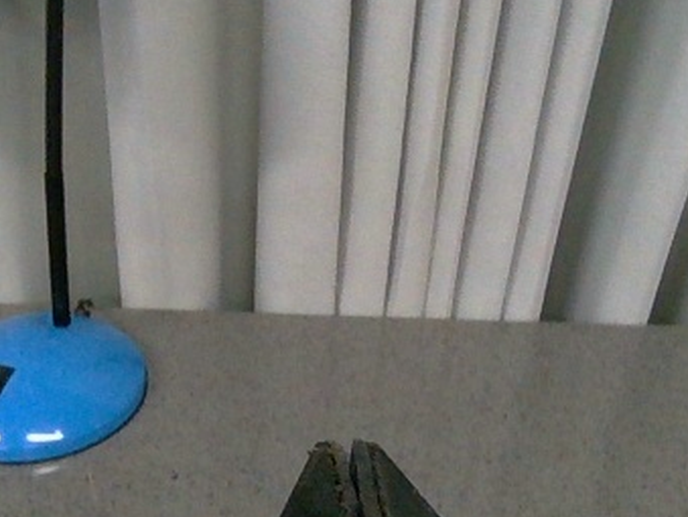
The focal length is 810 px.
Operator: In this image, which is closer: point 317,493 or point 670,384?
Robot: Point 317,493
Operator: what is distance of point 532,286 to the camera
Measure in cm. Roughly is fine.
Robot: 61 centimeters
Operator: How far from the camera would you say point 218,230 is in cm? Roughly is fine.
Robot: 59 centimeters
